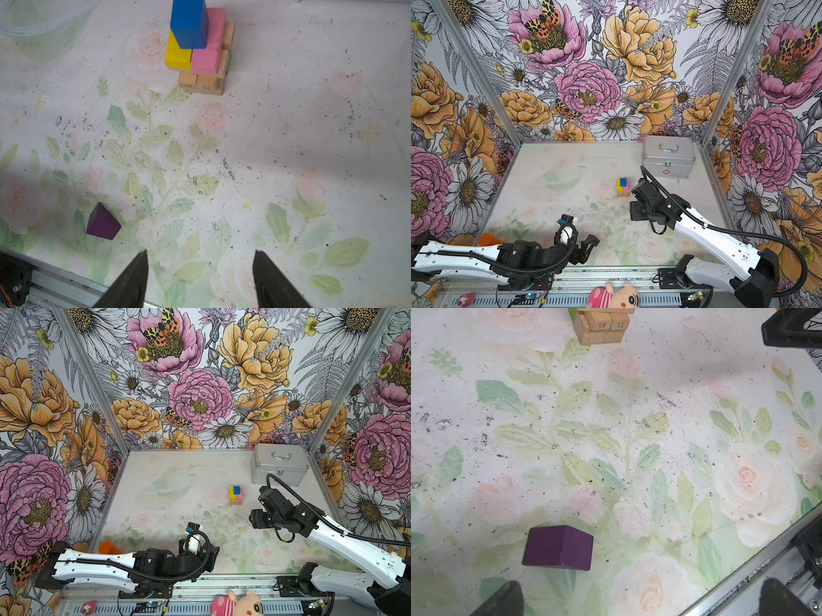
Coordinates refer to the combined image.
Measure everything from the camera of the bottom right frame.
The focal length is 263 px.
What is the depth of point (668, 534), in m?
0.282
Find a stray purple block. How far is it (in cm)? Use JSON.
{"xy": [558, 547], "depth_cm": 21.3}
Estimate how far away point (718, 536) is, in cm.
30.4
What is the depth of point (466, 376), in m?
0.272
